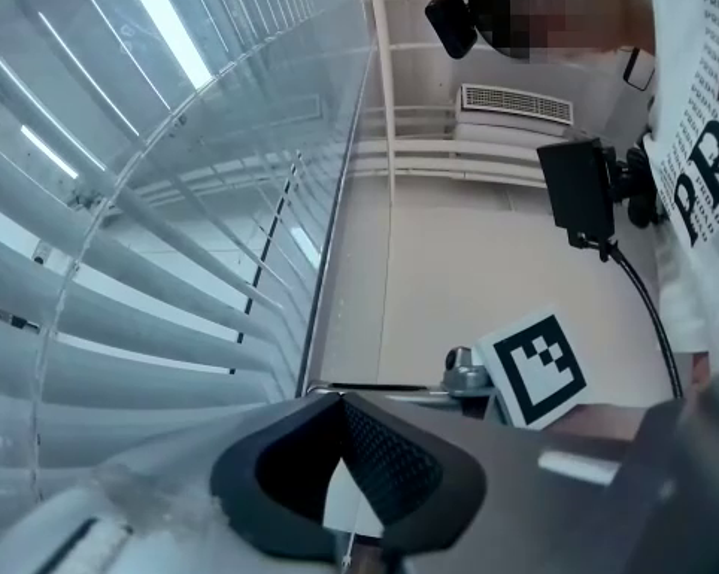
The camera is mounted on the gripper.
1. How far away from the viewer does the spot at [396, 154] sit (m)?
1.642 m
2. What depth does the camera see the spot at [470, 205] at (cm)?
197.7 cm
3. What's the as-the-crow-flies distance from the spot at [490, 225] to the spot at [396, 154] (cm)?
104.6 cm
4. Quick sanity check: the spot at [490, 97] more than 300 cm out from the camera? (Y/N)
N
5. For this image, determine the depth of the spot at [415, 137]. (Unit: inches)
73.0 in
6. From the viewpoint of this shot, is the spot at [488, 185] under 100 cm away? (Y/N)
N
